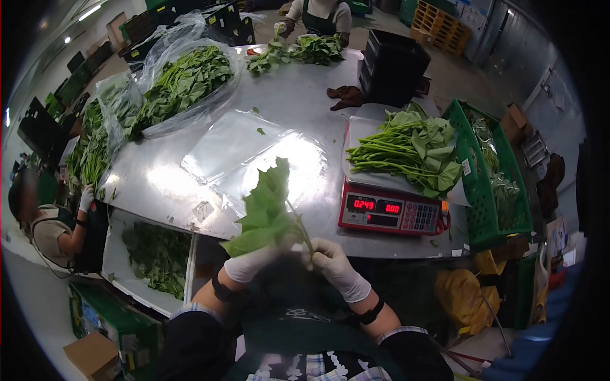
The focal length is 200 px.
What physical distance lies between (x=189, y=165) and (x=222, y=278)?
44.6 cm

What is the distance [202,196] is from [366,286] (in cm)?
50.7

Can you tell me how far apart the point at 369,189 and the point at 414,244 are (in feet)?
0.773

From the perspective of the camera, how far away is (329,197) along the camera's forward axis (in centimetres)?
55.1

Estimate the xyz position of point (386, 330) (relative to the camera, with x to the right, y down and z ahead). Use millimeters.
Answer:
(206, 318, 313)

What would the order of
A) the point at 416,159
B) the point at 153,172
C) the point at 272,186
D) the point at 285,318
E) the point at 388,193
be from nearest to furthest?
the point at 272,186 < the point at 285,318 < the point at 416,159 < the point at 388,193 < the point at 153,172

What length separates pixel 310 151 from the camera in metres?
0.599

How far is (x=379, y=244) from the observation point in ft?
1.584

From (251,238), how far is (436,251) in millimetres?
556

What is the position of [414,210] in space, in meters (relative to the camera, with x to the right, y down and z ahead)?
(0.317, 0.060, 0.446)

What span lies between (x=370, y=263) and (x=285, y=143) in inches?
22.56

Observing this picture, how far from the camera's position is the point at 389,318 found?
328 millimetres

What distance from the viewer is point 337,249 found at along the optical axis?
334 mm

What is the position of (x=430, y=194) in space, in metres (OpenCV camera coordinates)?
(0.307, 0.014, 0.363)

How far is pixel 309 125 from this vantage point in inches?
25.25

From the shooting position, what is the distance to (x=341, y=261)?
318 millimetres

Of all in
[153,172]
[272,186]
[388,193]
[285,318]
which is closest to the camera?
[272,186]

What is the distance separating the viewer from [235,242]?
0.689 ft

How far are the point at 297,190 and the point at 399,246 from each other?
336mm

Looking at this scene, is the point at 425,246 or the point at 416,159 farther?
the point at 425,246

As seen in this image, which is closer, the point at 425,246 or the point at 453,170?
the point at 453,170

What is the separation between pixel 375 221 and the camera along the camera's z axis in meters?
0.470
